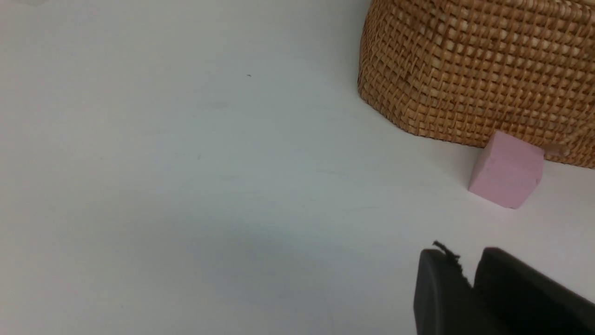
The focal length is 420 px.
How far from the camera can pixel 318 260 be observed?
0.238 m

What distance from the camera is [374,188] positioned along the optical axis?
0.286 m

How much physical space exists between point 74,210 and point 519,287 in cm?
22.3

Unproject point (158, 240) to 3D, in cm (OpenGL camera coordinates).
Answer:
(-7.7, -3.7, -23.0)

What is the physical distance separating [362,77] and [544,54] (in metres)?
0.131

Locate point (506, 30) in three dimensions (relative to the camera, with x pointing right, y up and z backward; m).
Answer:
(0.133, 0.091, -0.271)

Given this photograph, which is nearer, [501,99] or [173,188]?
[173,188]

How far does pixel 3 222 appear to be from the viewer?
222mm

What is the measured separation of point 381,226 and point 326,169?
0.055 metres

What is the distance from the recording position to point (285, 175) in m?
0.280

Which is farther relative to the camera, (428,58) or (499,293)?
(428,58)

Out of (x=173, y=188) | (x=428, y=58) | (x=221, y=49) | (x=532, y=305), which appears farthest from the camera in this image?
(x=221, y=49)

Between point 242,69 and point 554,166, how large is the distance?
26.6cm

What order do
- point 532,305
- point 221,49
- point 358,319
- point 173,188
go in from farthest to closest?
1. point 221,49
2. point 173,188
3. point 358,319
4. point 532,305

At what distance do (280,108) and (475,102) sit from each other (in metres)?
0.144

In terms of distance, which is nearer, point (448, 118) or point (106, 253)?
point (106, 253)

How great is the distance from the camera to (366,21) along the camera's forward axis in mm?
388

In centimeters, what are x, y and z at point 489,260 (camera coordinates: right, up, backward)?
(4.9, -2.3, -10.9)

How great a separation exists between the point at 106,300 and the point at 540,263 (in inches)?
9.92

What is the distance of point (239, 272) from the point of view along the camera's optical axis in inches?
8.85

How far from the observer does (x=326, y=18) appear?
45.0 centimetres

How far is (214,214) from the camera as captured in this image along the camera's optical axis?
248 mm

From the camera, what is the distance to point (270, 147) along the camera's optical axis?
0.296 metres
